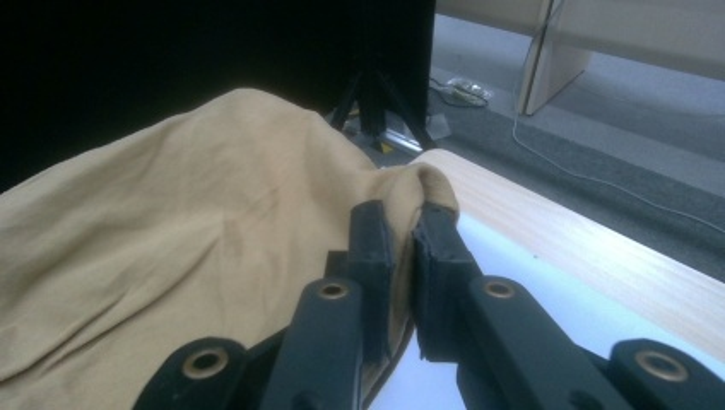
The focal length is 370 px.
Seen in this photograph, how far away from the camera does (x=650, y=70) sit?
1847 millimetres

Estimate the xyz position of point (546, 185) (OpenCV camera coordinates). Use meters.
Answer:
(0.677, -0.072, 1.360)

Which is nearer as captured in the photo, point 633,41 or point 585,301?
point 585,301

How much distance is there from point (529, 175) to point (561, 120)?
41.1 cm

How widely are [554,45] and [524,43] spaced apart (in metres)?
0.74

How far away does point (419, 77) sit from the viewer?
4.288 feet

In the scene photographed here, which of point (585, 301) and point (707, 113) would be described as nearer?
point (585, 301)

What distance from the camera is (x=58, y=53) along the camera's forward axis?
0.79m

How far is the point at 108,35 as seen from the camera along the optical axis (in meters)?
0.83

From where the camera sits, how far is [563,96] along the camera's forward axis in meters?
1.74

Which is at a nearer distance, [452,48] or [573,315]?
[573,315]

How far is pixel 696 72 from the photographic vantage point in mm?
1175

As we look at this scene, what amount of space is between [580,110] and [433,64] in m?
0.79

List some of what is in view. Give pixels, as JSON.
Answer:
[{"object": "cloth", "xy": [170, 255]}]

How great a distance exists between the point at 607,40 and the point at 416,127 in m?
0.72

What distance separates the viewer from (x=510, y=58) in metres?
2.03

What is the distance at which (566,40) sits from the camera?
1.38 m

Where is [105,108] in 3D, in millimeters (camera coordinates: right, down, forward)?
(-634, -239, 911)
